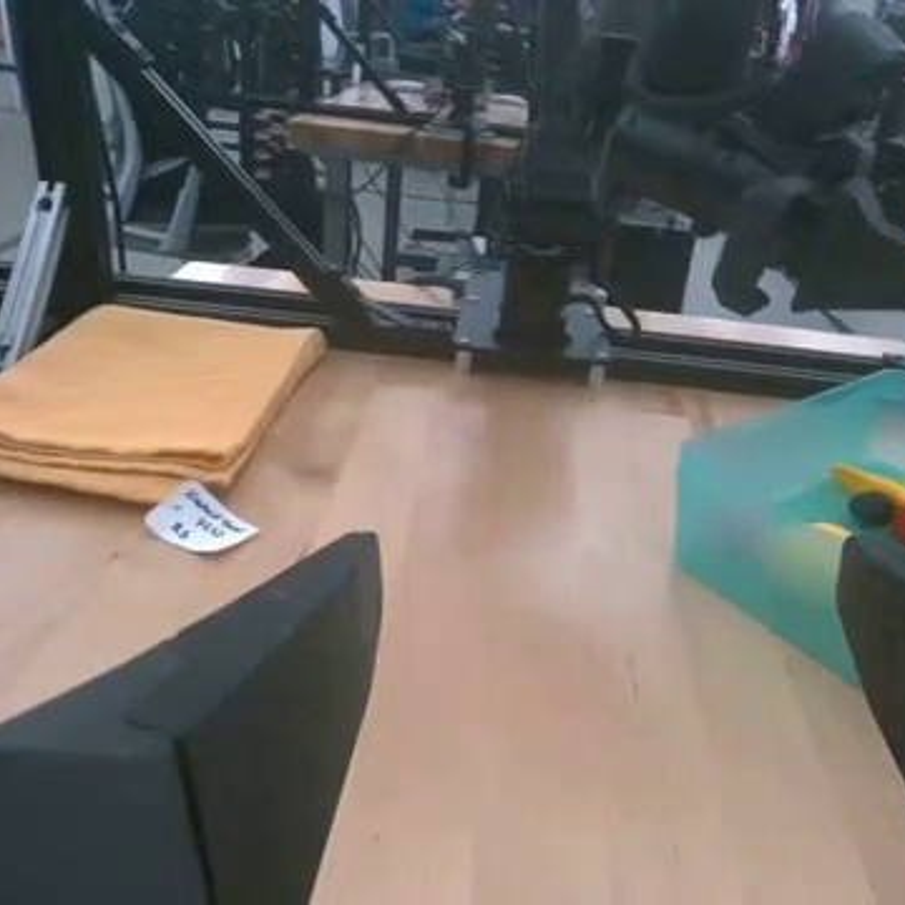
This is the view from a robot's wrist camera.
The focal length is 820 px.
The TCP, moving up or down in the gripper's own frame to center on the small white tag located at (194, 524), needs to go 5 inches down.
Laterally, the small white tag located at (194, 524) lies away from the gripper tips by 7 inches to the left.
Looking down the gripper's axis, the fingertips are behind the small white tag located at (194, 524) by 11 inches.
